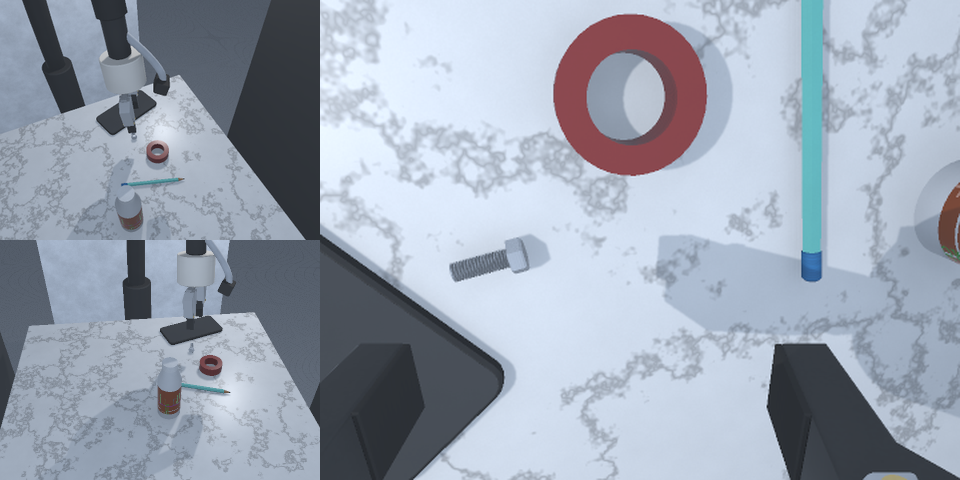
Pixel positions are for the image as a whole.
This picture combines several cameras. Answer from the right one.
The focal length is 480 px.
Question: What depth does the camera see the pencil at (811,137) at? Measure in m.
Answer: 0.194 meters

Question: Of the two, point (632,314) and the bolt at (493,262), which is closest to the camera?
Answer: the bolt at (493,262)

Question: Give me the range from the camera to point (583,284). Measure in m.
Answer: 0.203 meters

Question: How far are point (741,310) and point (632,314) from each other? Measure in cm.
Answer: 5.1 centimeters

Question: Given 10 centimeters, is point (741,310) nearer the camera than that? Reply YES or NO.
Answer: NO

